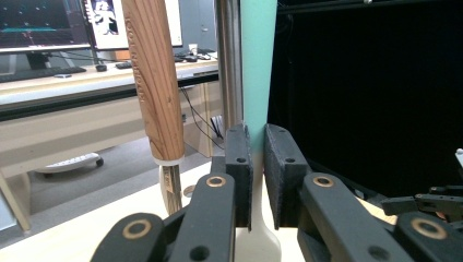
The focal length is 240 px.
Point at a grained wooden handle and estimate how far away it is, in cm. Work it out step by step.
Pixel: (155, 82)
Endpoints: (136, 82), (175, 76)
Size in pixels = sqrt((175 - 136)**2 + (82 - 76)**2) = 39 px
Real size ~ 1.8 cm
Depth = focal length * real size / size in pixels = 240 * 1.8 / 39 = 11.1 cm
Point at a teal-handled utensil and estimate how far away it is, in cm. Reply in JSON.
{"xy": [257, 66], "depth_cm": 9.4}
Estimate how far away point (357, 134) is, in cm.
113.9
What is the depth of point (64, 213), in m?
1.359
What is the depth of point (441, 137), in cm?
88.0
